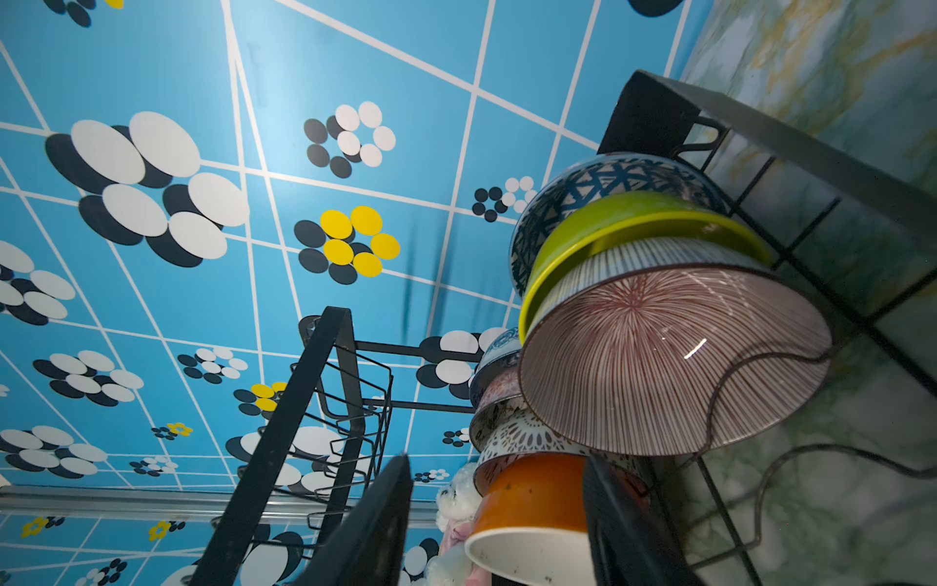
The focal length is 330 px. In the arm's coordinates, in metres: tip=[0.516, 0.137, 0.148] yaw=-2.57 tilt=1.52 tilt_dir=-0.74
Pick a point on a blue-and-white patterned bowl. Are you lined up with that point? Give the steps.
Blue-and-white patterned bowl: at (613, 174)
Going straight down, the gripper lands at: (869, 510)
Gap right in the picture ≈ 0.048 m (as if seen from straight overhead; perspective puts the point's pixel left of the landing spot)
Gap up in the picture ≈ 0.110 m
Picture right, in the arm's axes = (cos(yaw), sin(yaw)) = (cos(-2.57), sin(-2.57)) = (-0.841, -0.541)
Picture up, in the arm's axes = (-sin(yaw), cos(yaw)) = (0.541, -0.841)
Move = gap right × picture right + gap up × picture up = 0.048 × (-0.841, -0.541) + 0.110 × (0.541, -0.841) = (0.019, -0.118) m
New position = tip + move = (0.516, 0.137) + (0.019, -0.118) = (0.535, 0.019) m
Length of the move = √(0.019² + (-0.118)²) = 0.120 m
Lined up (within 0.02 m)? 0.120 ≥ 0.02, so no
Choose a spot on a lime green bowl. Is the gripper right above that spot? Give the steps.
Lime green bowl: at (622, 218)
Going straight down, the gripper lands at: (869, 510)
Gap right in the picture ≈ 0.045 m (as if seen from straight overhead; perspective puts the point's pixel left of the landing spot)
Gap up in the picture ≈ 0.074 m
Picture right, in the arm's axes = (cos(yaw), sin(yaw)) = (cos(-2.57), sin(-2.57)) = (-0.841, -0.541)
Picture up, in the arm's axes = (-sin(yaw), cos(yaw)) = (0.541, -0.841)
Move = gap right × picture right + gap up × picture up = 0.045 × (-0.841, -0.541) + 0.074 × (0.541, -0.841) = (0.002, -0.087) m
New position = tip + move = (0.516, 0.137) + (0.002, -0.087) = (0.518, 0.050) m
Length of the move = √(0.002² + (-0.087)²) = 0.087 m
Lined up (within 0.02 m)? 0.087 ≥ 0.02, so no
